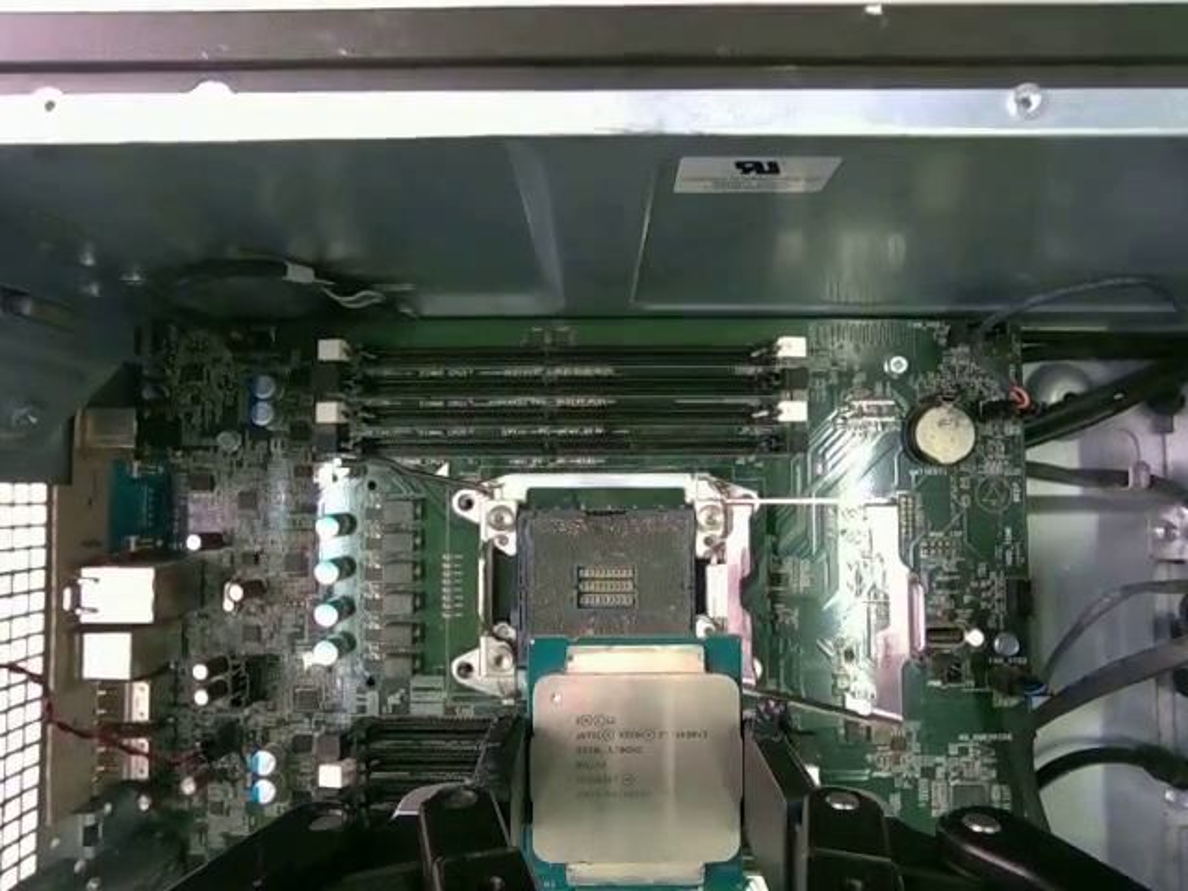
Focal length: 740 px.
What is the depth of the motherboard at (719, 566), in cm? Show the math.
Actual span ≈ 28.3 cm
Endpoints: (201, 591), (1025, 552)
Span in the image = √((1025 - 201)² + (591 - 552)²) = 825 px
Depth = focal length · actual span / span in the image = 740 · 28.3 / 825 = 25.4 cm
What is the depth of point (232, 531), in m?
0.253
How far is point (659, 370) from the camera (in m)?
0.252
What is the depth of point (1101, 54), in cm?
10.3
